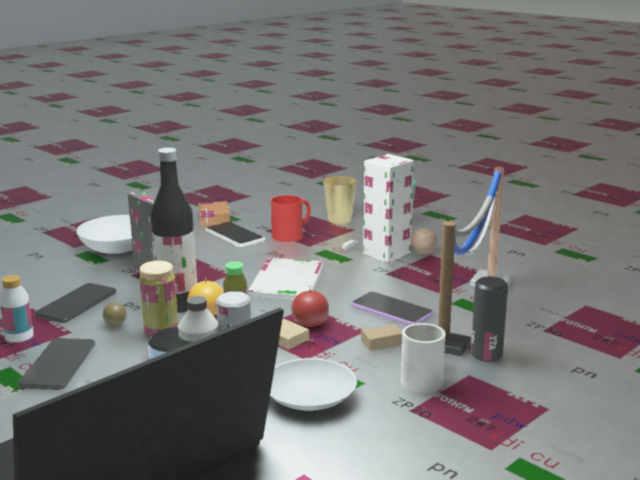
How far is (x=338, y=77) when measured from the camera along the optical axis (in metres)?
3.869

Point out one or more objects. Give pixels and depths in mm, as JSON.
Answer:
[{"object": "bottle", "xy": [174, 229], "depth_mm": 1562}, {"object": "phone", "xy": [235, 234], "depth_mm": 1986}]

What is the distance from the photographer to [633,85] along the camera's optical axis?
3654mm

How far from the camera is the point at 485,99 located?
3406 mm

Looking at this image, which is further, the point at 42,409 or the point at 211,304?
the point at 211,304

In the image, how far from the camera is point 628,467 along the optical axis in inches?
45.89

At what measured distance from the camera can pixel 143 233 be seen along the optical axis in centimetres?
174.5

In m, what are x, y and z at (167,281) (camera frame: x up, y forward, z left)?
(-0.071, 1.487, 0.259)

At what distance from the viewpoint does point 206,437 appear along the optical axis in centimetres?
112.1

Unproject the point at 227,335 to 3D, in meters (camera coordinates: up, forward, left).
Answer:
(-0.115, 1.051, 0.111)

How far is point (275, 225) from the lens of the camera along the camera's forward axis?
77.11 inches

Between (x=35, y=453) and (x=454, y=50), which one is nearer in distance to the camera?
(x=35, y=453)

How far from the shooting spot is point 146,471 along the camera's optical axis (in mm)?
1066

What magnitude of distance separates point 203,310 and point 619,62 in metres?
3.421

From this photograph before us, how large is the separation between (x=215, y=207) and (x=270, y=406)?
0.870m

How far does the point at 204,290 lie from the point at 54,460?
0.653 metres

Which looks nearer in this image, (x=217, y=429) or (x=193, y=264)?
(x=217, y=429)

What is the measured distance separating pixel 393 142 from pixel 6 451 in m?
1.833
